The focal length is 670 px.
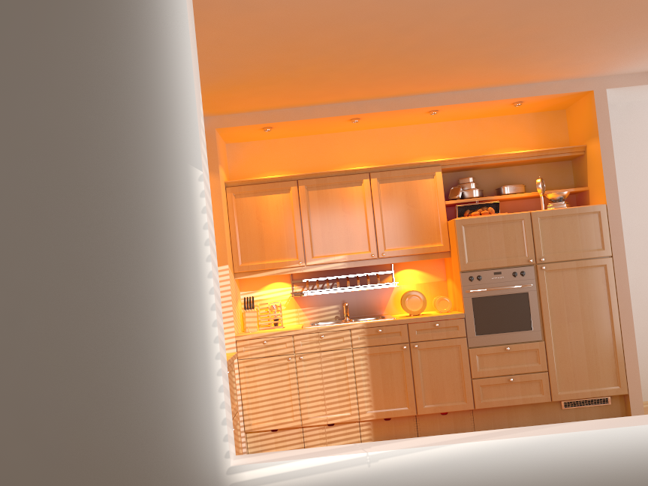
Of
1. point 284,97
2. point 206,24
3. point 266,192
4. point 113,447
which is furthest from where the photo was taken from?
point 266,192

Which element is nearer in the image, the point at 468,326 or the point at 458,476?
the point at 458,476

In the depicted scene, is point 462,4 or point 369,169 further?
point 369,169

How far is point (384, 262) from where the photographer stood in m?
5.52

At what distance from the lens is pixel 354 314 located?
5.79 m

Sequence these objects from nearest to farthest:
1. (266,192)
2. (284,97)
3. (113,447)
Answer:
(113,447) → (284,97) → (266,192)

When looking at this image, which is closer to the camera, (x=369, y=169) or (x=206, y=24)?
(x=206, y=24)

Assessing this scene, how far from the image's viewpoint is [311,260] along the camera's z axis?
18.0ft

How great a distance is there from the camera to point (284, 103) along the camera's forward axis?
513cm

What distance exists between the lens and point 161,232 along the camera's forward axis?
65.9 inches

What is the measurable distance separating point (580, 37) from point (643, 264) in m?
2.45

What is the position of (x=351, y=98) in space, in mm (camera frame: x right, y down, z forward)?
(209, -1118, 5178)

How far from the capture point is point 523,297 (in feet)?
17.1

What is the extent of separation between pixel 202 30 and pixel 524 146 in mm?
3380

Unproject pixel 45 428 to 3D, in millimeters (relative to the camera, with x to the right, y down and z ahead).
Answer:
(-696, 464, 1646)

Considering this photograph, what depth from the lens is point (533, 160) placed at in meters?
5.66

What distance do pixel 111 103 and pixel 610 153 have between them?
455 centimetres

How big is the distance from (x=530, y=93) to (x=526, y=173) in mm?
823

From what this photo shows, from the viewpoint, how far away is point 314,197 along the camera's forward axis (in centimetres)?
552

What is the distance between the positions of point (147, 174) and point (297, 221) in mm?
3828

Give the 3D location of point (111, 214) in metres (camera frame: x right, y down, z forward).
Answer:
(-0.54, -0.07, 1.67)

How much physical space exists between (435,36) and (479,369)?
258 cm

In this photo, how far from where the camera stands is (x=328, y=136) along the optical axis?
5874 mm
